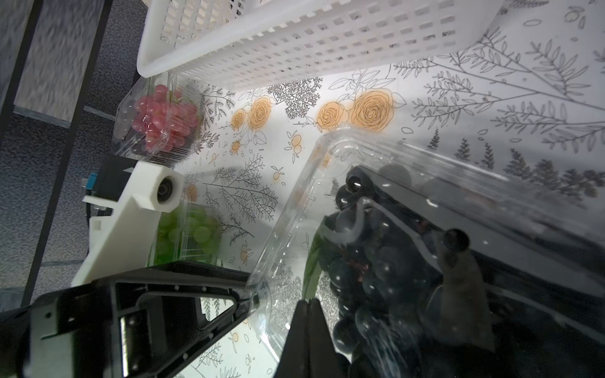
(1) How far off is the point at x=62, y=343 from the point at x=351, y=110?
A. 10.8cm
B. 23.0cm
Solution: B. 23.0cm
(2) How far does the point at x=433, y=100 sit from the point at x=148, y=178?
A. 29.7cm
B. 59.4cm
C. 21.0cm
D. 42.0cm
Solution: C. 21.0cm
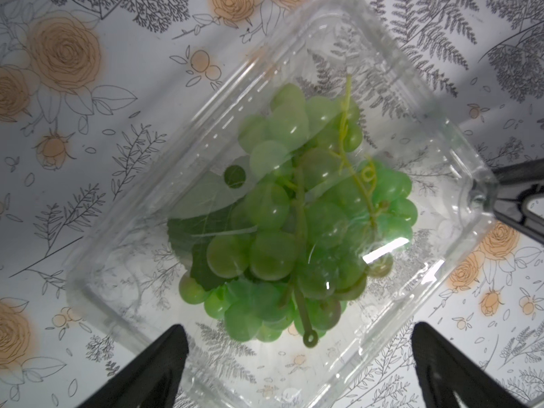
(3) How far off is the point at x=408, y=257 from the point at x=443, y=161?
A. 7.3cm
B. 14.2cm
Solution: A. 7.3cm
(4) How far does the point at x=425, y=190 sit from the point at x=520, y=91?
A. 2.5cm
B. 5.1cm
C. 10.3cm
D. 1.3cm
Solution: C. 10.3cm
